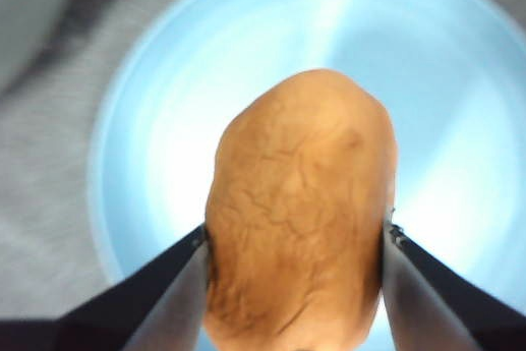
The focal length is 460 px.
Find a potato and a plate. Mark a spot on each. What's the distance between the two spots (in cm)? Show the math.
Potato: pixel (300, 201), depth ≈ 11.1 cm
Plate: pixel (487, 188), depth ≈ 21.1 cm
Offset in the image plane ≈ 8.7 cm
Depth offset = 21.1 - 11.1 = 10.0 cm
Straight-line distance = sqrt(offset in the image plane^2 + depth offset^2) = sqrt(8.7^2 + 10.0^2) = 13.3 cm
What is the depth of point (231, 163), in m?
0.12
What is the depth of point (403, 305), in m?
0.11
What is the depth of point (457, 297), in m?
0.09
